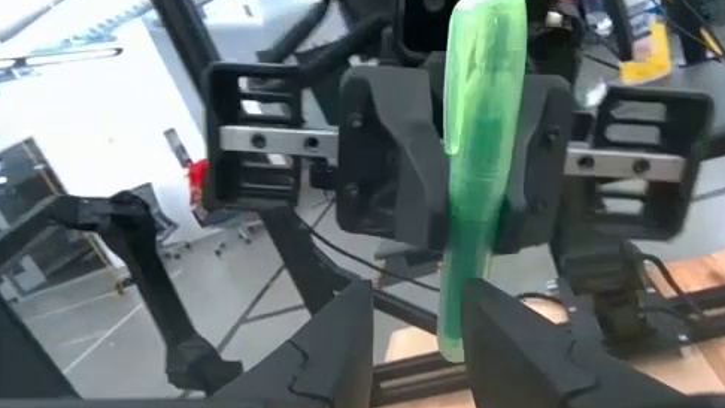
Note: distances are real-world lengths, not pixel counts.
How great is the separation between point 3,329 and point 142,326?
7.124ft

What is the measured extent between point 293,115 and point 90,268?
6360 millimetres

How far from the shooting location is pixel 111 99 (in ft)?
16.099

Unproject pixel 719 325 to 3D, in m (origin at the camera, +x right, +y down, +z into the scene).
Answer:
(0.428, 0.144, 0.558)

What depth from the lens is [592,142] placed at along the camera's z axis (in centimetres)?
18.0

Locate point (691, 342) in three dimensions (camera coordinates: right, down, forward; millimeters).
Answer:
(396, 167, 562)

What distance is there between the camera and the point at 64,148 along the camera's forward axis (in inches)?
189.24

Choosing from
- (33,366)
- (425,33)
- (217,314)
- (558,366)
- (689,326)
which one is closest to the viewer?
(558,366)

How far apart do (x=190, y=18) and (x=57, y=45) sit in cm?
499.6

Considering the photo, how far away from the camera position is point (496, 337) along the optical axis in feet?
0.265

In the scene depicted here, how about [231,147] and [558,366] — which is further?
[231,147]

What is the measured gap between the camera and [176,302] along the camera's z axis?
74.5cm

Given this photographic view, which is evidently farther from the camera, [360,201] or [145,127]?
[145,127]

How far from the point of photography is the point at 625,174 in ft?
0.572

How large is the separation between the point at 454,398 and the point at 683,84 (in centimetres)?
85.1

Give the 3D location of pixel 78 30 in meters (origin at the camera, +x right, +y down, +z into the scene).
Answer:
(-2.670, -1.626, 4.614)

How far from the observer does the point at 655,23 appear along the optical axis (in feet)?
3.560

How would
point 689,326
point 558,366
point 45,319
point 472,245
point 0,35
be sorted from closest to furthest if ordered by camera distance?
point 558,366 → point 472,245 → point 689,326 → point 0,35 → point 45,319

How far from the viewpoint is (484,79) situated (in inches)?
3.86

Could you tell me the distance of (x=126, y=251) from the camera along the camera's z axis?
70.5cm

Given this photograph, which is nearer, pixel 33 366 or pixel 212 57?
pixel 212 57

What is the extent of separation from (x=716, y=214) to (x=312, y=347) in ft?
9.013

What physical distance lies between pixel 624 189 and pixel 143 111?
5363 mm
